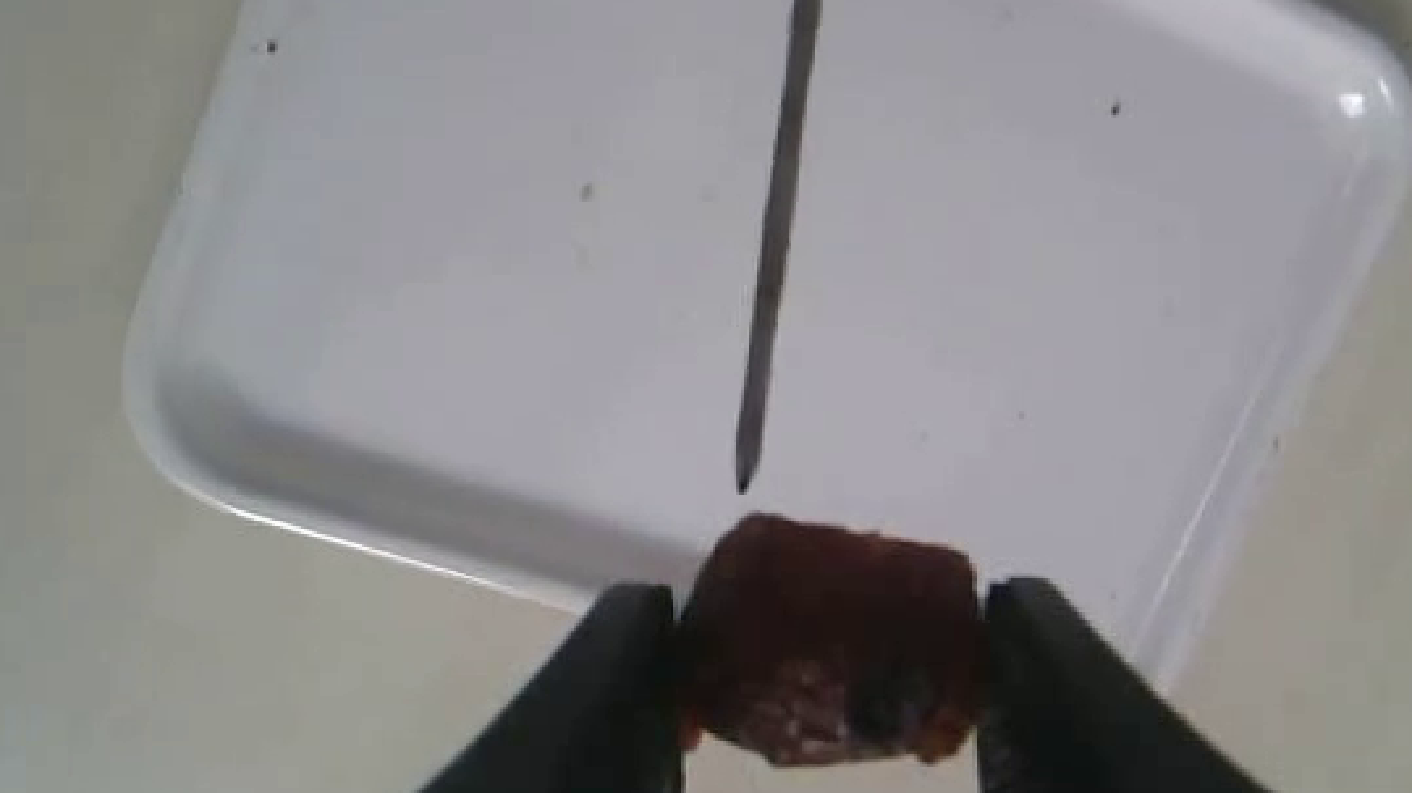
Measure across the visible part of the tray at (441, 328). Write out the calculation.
True size ~ 26.6 cm
Opposite edges: (228, 52), (1306, 386)
Apparent size = sqrt((1306 - 228)**2 + (386 - 52)**2) = 1129 px
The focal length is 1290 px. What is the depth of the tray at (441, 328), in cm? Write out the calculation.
Distance = focal length * true size / apparent size = 1290 * 26.6 / 1129 = 30.4 cm
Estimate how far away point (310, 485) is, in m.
0.287
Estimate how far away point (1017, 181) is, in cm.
31.0
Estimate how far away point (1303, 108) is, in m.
0.322
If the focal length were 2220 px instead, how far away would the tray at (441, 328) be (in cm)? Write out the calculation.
Distance = focal length * true size / apparent size = 2220 * 26.6 / 1129 = 52.3 cm
